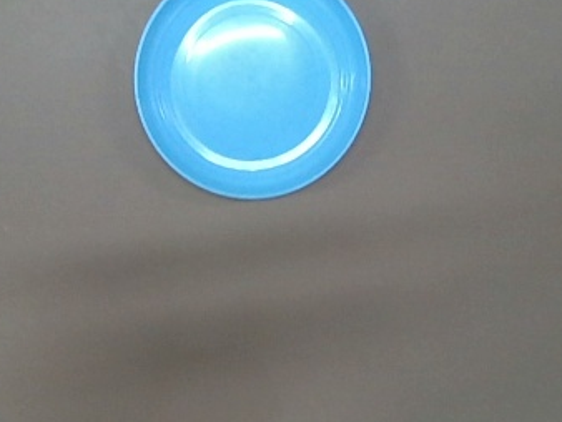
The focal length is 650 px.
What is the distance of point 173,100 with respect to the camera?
0.550 meters

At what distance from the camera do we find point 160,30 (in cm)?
53.1

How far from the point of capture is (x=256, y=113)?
1.845 feet

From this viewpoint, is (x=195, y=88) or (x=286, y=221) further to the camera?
(x=286, y=221)

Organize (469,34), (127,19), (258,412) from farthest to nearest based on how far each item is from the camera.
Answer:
1. (258,412)
2. (469,34)
3. (127,19)

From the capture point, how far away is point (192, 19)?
53.9 cm

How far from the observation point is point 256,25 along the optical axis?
0.550 meters

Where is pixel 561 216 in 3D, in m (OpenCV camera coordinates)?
(0.256, 0.006, 0.616)

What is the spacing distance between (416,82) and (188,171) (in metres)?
0.214

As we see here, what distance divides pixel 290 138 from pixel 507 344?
11.39 inches

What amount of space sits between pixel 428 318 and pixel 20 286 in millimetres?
380

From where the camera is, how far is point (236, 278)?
0.592 m

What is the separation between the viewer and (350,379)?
0.621 metres

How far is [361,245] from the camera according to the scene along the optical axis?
59.9 centimetres

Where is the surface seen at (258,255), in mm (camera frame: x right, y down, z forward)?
(-21, 40, 590)

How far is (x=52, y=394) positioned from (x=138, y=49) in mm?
332

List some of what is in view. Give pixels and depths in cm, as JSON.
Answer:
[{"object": "blue plate", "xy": [253, 77], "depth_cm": 55.7}]

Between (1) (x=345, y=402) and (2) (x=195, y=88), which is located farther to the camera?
(1) (x=345, y=402)
